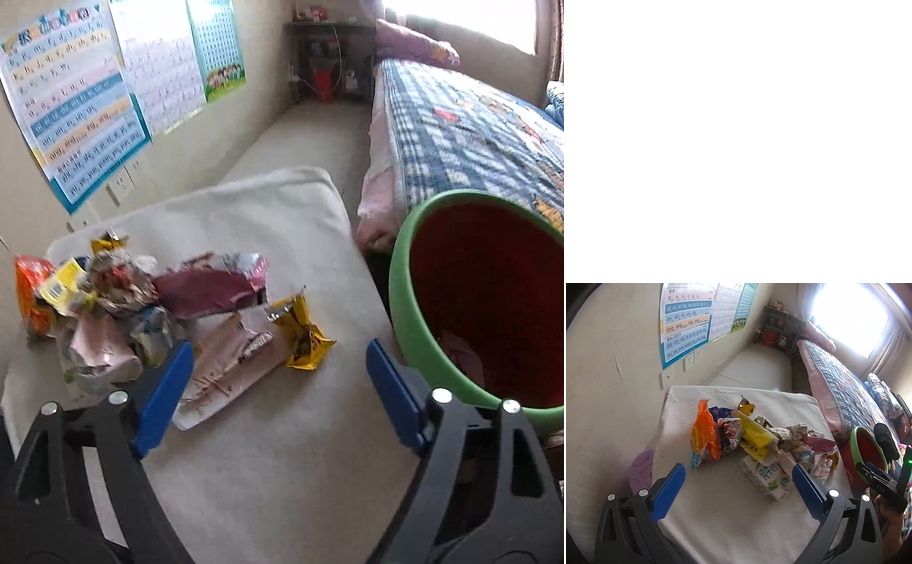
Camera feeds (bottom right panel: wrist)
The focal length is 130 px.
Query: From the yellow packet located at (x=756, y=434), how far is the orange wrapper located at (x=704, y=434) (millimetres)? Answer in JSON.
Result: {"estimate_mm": 88}
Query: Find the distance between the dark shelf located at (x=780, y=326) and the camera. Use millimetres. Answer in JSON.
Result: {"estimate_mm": 1696}
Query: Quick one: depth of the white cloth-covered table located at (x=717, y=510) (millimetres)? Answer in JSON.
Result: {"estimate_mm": 208}
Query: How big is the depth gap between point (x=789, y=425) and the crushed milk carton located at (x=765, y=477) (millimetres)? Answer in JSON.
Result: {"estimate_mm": 141}
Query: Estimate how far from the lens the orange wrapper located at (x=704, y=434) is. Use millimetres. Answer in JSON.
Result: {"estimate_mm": 222}
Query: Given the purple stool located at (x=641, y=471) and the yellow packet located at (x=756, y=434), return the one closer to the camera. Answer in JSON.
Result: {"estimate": "yellow packet"}
